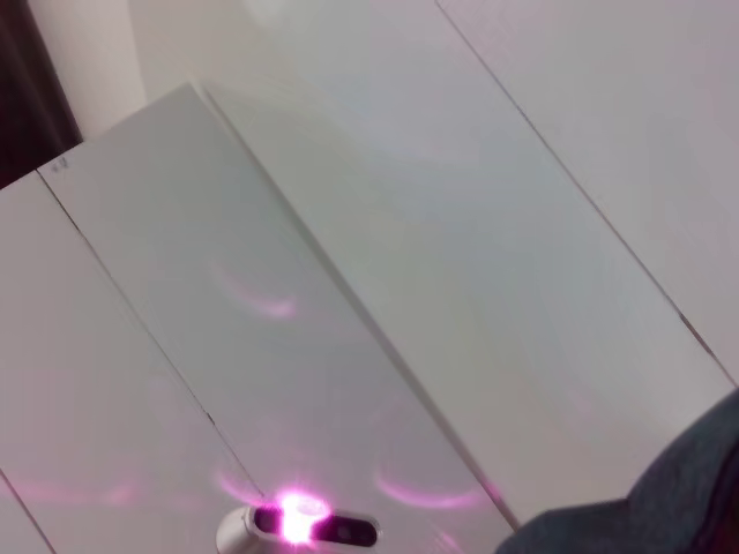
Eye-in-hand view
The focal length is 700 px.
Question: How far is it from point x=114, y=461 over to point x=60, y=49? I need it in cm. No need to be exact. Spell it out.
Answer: one hundred seventy-eight centimetres

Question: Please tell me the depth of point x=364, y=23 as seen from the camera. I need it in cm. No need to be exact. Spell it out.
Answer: eighty centimetres

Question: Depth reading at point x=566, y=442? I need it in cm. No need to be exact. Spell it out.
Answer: one hundred one centimetres

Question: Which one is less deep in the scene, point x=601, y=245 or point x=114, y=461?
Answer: point x=601, y=245

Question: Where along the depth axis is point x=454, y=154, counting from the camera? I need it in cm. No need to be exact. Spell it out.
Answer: eighty-one centimetres

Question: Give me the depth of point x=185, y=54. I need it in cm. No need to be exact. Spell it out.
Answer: one hundred forty-three centimetres

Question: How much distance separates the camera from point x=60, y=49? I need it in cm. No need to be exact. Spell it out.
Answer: two hundred fifty-four centimetres

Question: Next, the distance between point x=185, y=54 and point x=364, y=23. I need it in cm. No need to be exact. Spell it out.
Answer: seventy-five centimetres

